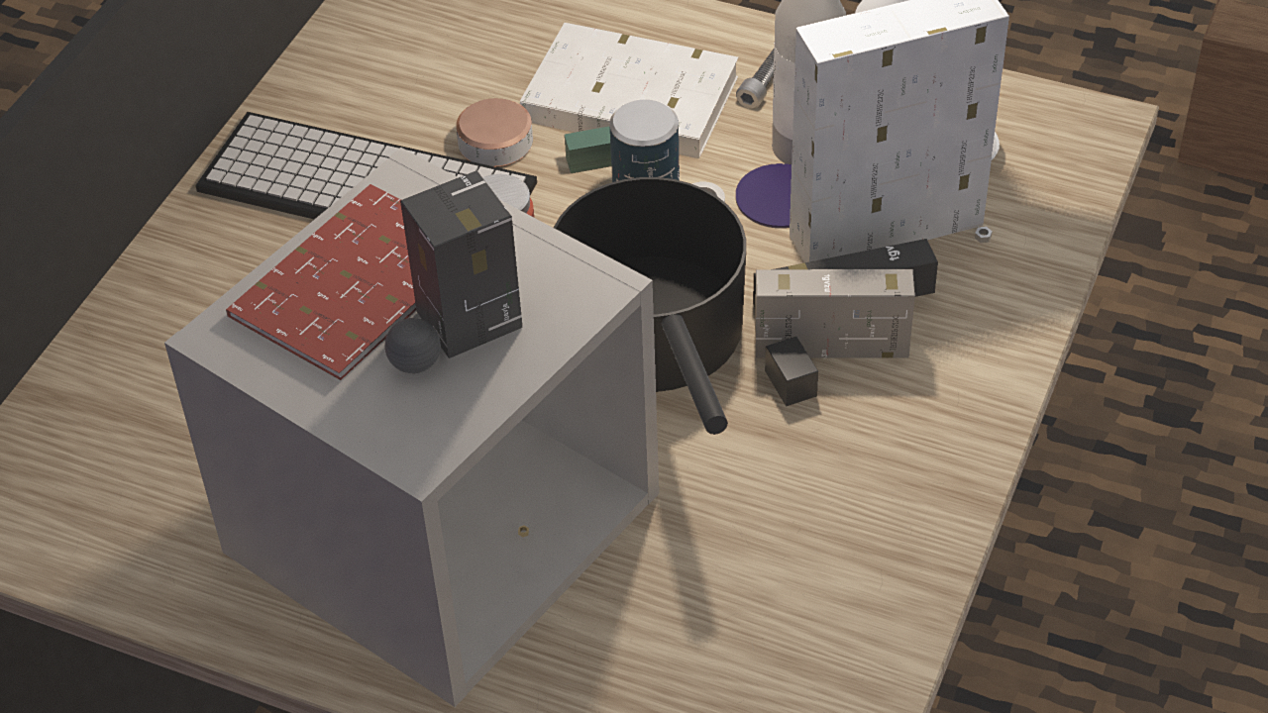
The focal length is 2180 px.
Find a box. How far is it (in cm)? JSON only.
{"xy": [463, 262], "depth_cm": 178.8}
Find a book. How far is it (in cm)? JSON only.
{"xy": [627, 74], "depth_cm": 251.1}
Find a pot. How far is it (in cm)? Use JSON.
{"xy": [682, 270], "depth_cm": 233.2}
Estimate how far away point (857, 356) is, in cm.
224.4
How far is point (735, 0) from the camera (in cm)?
408.6
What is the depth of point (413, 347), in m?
1.81
